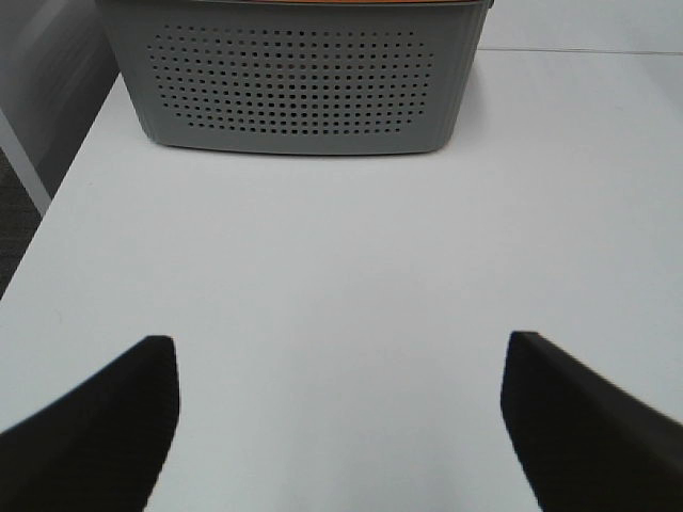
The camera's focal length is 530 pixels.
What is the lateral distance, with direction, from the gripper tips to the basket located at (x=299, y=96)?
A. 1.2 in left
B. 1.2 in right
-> A
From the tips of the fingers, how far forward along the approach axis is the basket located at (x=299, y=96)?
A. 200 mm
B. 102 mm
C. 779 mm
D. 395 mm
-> D
